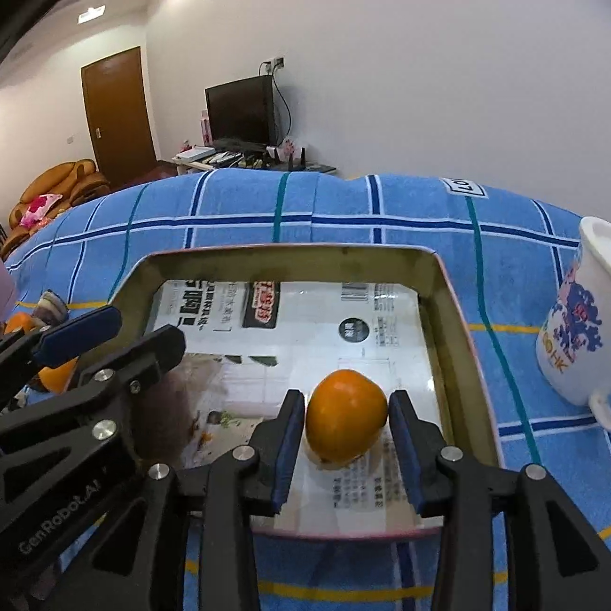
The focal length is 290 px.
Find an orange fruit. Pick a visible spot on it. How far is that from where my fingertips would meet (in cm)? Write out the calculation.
Where the fingertips would meet: at (346, 404), depth ≈ 12.9 cm
Orange fruit: at (346, 416), depth ≈ 10.2 cm
Ahead = object depth - fingertip depth = 10.2 - 12.9 = -2.7 cm
Right of the fingertips ≈ 0.0 cm
Down from the fingertips ≈ -0.3 cm
Distance = sqrt(ahead^2 + right^2 + down^2) = sqrt((-2.7)^2 + 0.0^2 + (-0.3)^2) = 2.7 cm
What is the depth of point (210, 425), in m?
0.138
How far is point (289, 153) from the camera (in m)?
1.297
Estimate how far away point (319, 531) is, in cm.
10.5
